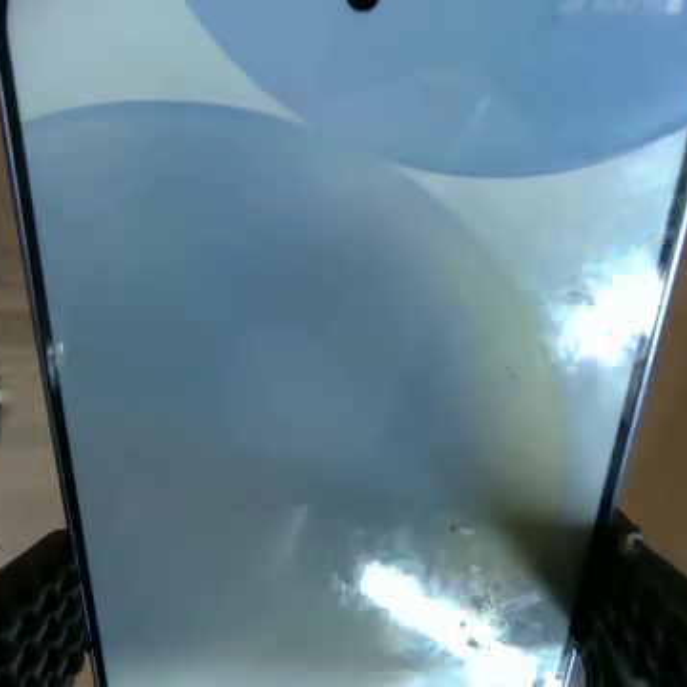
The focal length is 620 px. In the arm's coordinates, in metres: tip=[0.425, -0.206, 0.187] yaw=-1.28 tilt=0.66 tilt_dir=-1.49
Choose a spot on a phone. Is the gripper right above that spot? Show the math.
Phone: at (355, 189)
Spot straight below the gripper: (302, 563)
Gap right in the image ≈ 0.009 m
Gap up in the image ≈ 0.057 m
Image right, in the arm's axes = (cos(yaw), sin(yaw)) = (cos(-1.28), sin(-1.28)) = (0.287, -0.958)
Image up, in the arm's axes = (-sin(yaw), cos(yaw)) = (0.958, 0.287)
Move = gap right · image right + gap up · image up = 0.009 · (0.287, -0.958) + 0.057 · (0.958, 0.287) = (0.057, 0.008) m
New position = tip + move = (0.425, -0.206) + (0.057, 0.008) = (0.482, -0.198) m
Distance to move = √(0.057² + 0.008²) = 0.058 m
Lined up (within 0.02 m)? 0.058 ≥ 0.02, so no
